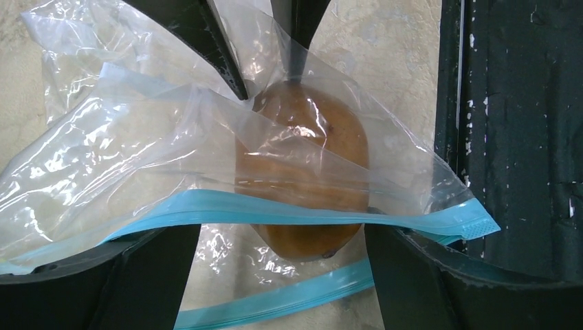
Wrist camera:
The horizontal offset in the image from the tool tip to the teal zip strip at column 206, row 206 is 0.022 metres left.
